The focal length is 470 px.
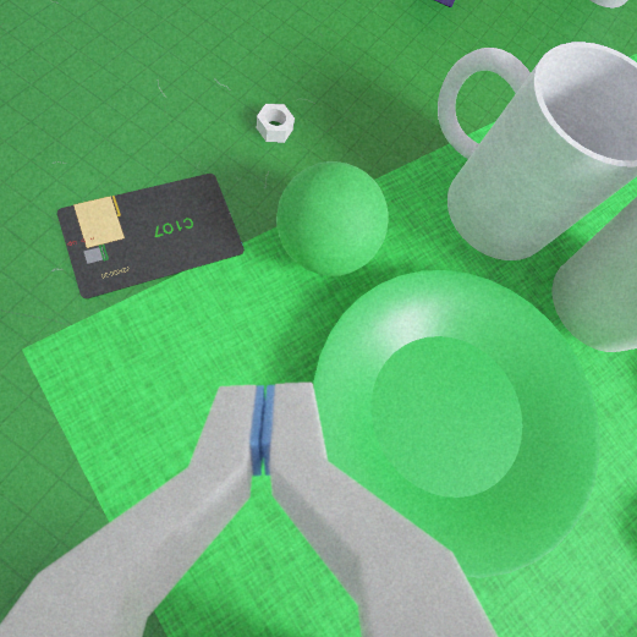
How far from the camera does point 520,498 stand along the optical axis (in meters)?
0.230

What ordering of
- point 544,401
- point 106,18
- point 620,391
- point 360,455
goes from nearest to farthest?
1. point 360,455
2. point 544,401
3. point 620,391
4. point 106,18

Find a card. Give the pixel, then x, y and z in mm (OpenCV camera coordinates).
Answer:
(148, 234), at (-91, -45, 252)

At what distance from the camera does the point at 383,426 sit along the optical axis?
23.6 cm

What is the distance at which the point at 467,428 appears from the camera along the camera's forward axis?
24.3 cm

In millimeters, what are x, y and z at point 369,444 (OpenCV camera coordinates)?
(25, 61, 229)

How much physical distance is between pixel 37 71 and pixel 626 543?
414 millimetres

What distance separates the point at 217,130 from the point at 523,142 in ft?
0.560

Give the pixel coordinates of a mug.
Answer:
(532, 153)

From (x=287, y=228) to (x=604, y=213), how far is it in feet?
0.728

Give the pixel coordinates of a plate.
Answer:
(461, 416)

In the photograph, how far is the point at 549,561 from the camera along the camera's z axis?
232 millimetres

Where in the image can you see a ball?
(331, 218)

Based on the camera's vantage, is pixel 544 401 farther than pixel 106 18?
No

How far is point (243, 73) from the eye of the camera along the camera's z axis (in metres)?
0.300

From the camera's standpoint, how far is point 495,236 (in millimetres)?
268

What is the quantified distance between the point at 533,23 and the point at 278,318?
0.313 m

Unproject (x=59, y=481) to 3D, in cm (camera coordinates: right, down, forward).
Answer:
(-11.5, 7.2, 20.8)

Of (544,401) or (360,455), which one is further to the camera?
(544,401)

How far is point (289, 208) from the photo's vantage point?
0.222 metres

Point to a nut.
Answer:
(278, 116)

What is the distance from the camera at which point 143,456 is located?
21.6cm
